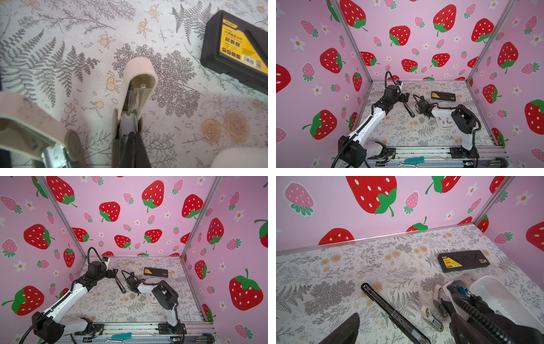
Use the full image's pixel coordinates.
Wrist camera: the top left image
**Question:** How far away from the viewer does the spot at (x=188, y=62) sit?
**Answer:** approx. 6 inches

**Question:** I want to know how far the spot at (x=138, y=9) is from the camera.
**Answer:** approx. 6 inches

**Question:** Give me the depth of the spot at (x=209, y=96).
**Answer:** approx. 6 inches

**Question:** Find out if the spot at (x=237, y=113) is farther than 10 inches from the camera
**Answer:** no

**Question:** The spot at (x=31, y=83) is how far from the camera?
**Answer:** approx. 5 inches

